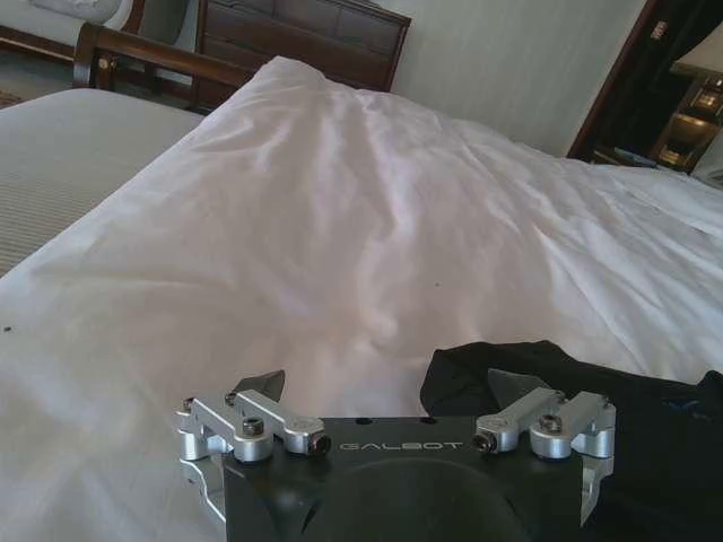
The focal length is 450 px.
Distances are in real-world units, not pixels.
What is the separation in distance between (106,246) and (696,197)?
1343 millimetres

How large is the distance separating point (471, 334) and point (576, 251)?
1.002ft

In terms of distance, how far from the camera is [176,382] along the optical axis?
200 mm

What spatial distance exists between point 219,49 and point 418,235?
257.0 cm

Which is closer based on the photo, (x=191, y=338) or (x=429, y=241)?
(x=191, y=338)

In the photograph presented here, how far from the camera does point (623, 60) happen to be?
3.015 m

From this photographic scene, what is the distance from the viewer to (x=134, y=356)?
0.200 metres

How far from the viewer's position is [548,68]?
10.307 ft

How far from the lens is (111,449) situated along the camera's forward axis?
0.521 ft

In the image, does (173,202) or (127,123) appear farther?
(127,123)

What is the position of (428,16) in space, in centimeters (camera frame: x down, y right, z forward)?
(-174.2, 43.2, 295.7)

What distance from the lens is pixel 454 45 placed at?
10.009 feet

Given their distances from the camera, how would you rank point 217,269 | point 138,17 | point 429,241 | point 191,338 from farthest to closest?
point 138,17, point 429,241, point 217,269, point 191,338

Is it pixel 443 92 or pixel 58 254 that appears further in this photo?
pixel 443 92

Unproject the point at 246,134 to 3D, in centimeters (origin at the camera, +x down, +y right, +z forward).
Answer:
(-17.8, -14.7, 55.7)

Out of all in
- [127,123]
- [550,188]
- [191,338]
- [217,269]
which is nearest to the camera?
[191,338]

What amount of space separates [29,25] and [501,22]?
2732 millimetres

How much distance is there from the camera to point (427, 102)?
3222mm

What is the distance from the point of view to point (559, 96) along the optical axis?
3240mm

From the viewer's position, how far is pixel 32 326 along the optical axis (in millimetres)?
193

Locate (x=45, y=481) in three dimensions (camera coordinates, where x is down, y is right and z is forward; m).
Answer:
(0.065, -0.102, 0.141)

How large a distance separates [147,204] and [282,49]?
2.572 m

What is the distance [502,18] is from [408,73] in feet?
2.313
